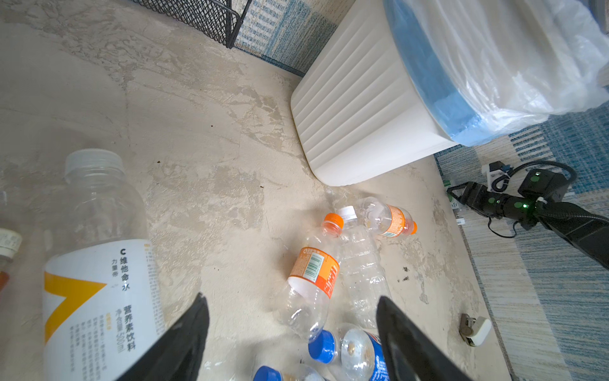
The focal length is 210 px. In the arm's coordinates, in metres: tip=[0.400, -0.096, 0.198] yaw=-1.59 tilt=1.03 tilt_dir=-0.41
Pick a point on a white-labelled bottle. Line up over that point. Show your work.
White-labelled bottle: pixel (99, 264)
Going straight down, the gripper lands at: (200, 300)
Offset right in the picture: about -0.085 m
Offset up in the picture: about 0.023 m
Picture right, in the arm's axes = (cos(yaw), sin(yaw)) = (cos(-1.59), sin(-1.59)) = (-0.019, -1.000)
Picture up, in the arm's axes = (-sin(yaw), cos(yaw)) = (1.000, -0.019)
Move = offset right * picture right + offset up * picture up = -0.085 * (-0.019, -1.000) + 0.023 * (1.000, -0.019) = (0.025, 0.085) m
New position = tip + move = (0.400, -0.096) + (0.025, 0.085) = (0.425, -0.011) m
Distance to move = sqrt(0.025^2 + 0.085^2) = 0.089 m
Lined up before moving (within 0.02 m)? 0.089 >= 0.02, so no
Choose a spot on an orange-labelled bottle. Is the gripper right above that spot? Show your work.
Orange-labelled bottle: pixel (313, 277)
Going straight down, the gripper lands at: (200, 300)
Offset right in the picture: about 0.112 m
Offset up in the picture: about 0.021 m
Picture right, in the arm's axes = (cos(yaw), sin(yaw)) = (cos(-1.59), sin(-1.59)) = (-0.019, -1.000)
Picture up, in the arm's axes = (-sin(yaw), cos(yaw)) = (1.000, -0.019)
Move = offset right * picture right + offset up * picture up = 0.112 * (-0.019, -1.000) + 0.021 * (1.000, -0.019) = (0.019, -0.112) m
New position = tip + move = (0.400, -0.096) + (0.019, -0.112) = (0.419, -0.208) m
Distance to move = sqrt(0.019^2 + (-0.112)^2) = 0.114 m
Lined up (within 0.02 m)? 0.114 >= 0.02, so no
